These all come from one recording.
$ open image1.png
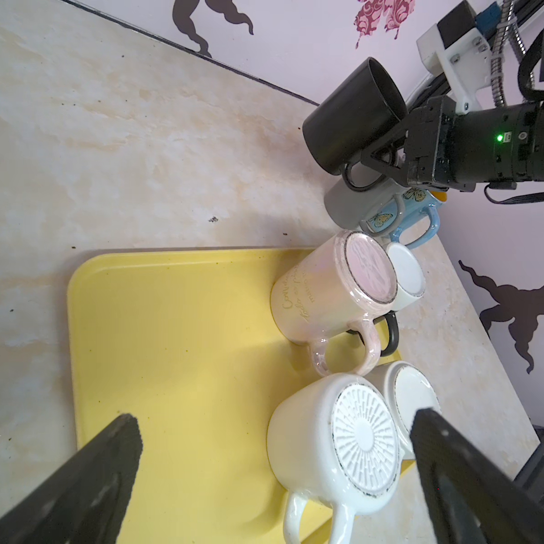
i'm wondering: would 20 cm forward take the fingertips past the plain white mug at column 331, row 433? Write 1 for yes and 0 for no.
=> 1
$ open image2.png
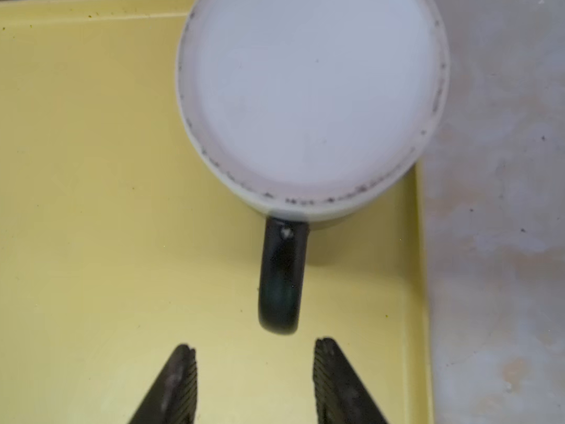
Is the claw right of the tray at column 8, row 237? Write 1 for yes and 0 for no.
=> 1
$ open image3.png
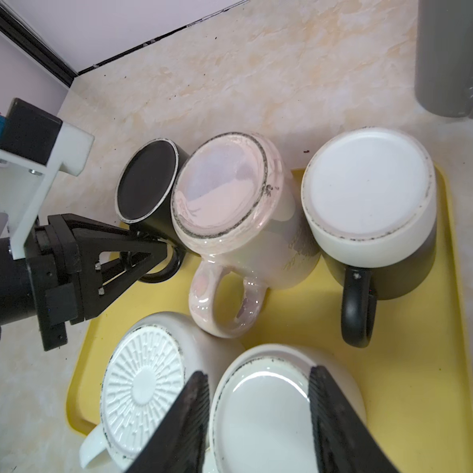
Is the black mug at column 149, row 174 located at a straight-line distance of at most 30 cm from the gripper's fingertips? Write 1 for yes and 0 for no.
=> 1
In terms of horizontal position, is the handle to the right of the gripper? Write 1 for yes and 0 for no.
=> 0
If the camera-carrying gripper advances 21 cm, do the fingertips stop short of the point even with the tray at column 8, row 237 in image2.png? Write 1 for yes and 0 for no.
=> 0
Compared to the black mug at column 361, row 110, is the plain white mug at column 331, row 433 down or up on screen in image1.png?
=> Down
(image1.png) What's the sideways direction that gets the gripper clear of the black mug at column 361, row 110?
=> Left
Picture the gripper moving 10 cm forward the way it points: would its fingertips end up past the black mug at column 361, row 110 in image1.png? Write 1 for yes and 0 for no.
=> 0
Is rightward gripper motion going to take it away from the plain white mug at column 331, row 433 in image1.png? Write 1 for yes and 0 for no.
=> 0
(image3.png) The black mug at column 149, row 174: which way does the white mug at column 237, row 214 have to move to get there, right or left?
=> Left
